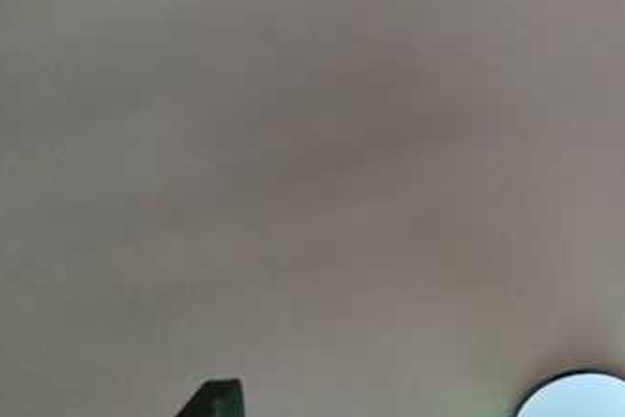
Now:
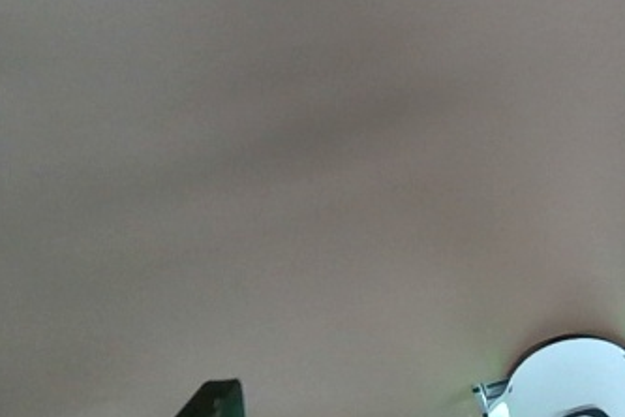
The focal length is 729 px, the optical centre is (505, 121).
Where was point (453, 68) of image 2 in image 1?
[456, 107]
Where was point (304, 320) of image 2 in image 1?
[313, 355]
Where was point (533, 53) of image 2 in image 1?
[535, 92]
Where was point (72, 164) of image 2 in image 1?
[88, 202]
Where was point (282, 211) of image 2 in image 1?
[291, 247]
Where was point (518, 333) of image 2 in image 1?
[525, 369]
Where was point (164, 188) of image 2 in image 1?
[176, 225]
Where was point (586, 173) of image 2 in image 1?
[589, 209]
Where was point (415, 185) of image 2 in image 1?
[421, 221]
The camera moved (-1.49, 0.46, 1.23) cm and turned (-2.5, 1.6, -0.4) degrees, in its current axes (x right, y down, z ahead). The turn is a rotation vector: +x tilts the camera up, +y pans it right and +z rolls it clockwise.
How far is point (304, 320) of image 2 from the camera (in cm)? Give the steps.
Match in image 1: (313, 355)
Lens distortion: small
Without the rotation = (313, 355) rotated by (2.5, -1.6, 0.4) degrees = (292, 321)
Parallax in x = 292 - 304 = -12 px
Pixels from centre = 292 - 505 = -213 px
Depth = (focal length * move right - pixels from centre * move ahead) / parallax = (729 * (-1.49) - (-213) * 1.23) / (-12) = (-1086.21 - (-261.99)) / (-12) = -824.22 / (-12) = 68.7 cm
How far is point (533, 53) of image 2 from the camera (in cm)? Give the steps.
Match in image 1: (535, 92)
Lens distortion: small
Without the rotation = (535, 92) rotated by (2.5, -1.6, 0.4) degrees = (515, 60)
Parallax in x = 515 - 533 = -18 px
Pixels from centre = 515 - 505 = 10 px
Depth = (focal length * move right - pixels from centre * move ahead) / parallax = (729 * (-1.49) - 10 * 1.23) / (-18) = (-1086.21 - 12.3) / (-18) = -1098.51 / (-18) = 61.0 cm
